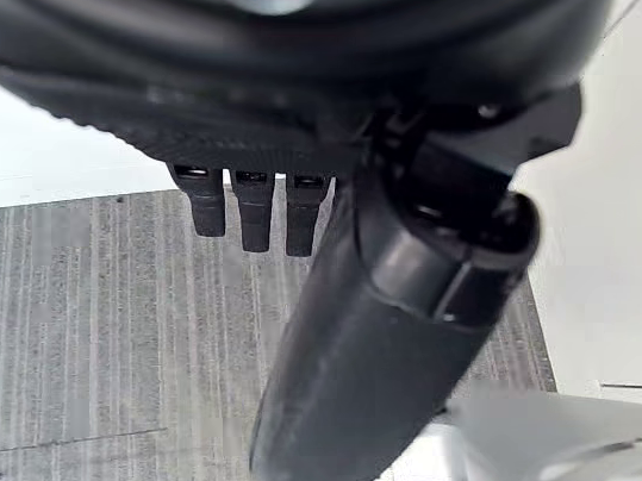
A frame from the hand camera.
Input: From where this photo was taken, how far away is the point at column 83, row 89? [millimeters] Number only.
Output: 52
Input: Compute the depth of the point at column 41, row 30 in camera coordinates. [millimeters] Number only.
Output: 46
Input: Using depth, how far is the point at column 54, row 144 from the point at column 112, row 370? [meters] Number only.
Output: 0.393
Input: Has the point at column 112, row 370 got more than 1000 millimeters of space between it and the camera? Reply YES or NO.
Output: NO
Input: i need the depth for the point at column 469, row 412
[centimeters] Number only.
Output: 19.0
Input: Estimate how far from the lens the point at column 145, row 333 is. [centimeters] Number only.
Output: 63.0
